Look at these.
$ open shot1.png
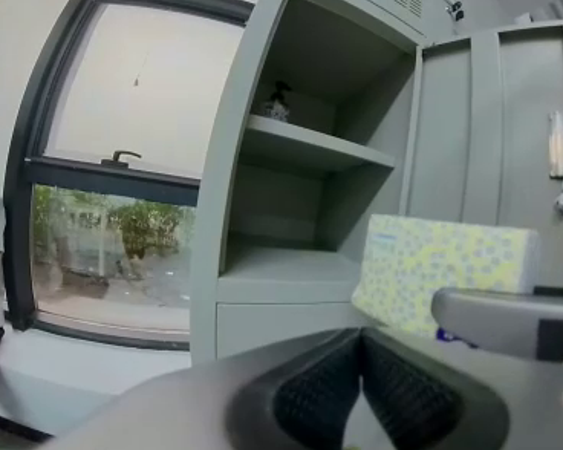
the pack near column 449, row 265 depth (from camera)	0.115 m.
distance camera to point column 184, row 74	0.829 m.
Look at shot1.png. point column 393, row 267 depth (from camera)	0.157 m.
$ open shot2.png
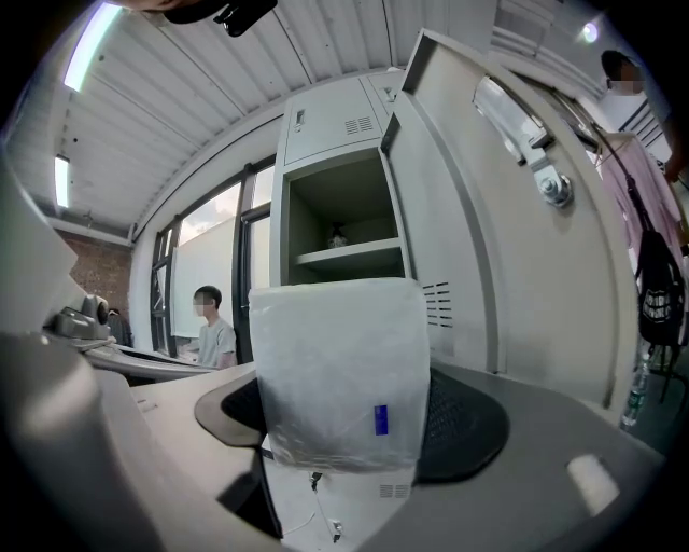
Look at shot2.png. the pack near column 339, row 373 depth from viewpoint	0.067 m.
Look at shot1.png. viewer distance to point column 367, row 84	0.482 m.
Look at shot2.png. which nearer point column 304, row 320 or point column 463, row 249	Point column 304, row 320.
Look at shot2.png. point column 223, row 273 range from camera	1.253 m.
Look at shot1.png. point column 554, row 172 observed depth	0.141 m.
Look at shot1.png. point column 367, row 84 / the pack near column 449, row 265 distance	0.531 m.
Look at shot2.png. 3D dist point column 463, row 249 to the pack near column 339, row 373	0.156 m.
